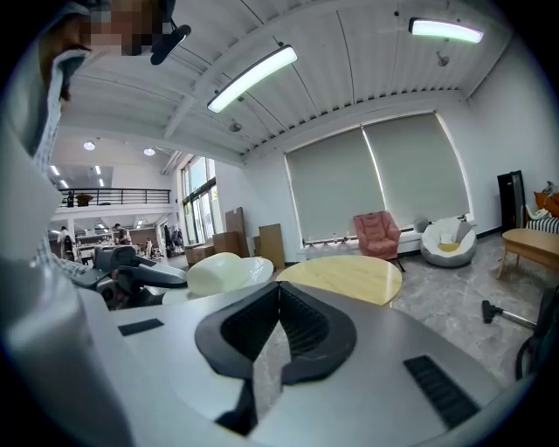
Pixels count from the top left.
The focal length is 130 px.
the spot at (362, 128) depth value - 6.5 feet.
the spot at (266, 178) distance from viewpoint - 9.8 feet.
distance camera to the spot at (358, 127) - 6.6 feet.
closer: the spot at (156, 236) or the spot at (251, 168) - The spot at (251, 168).
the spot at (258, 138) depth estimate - 8.6 feet.
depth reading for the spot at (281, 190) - 9.2 feet.
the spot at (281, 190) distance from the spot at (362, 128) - 6.8 feet.
